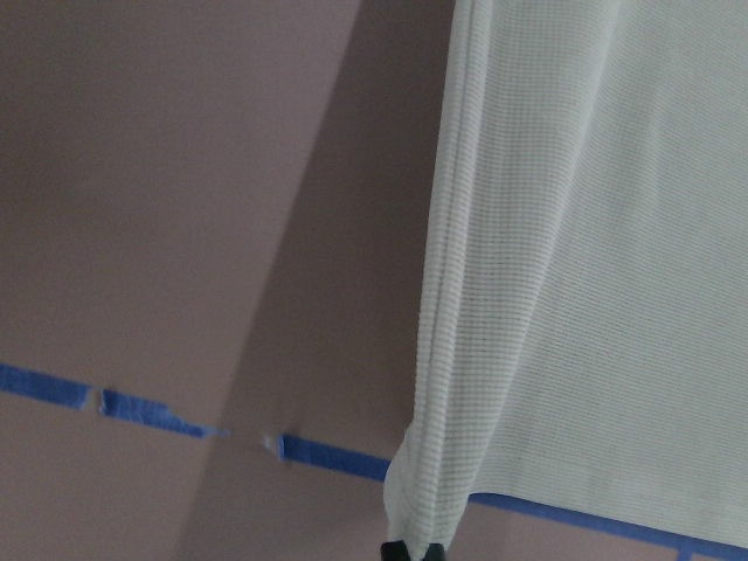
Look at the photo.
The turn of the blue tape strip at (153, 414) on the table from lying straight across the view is 20°.
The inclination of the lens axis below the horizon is 75°.
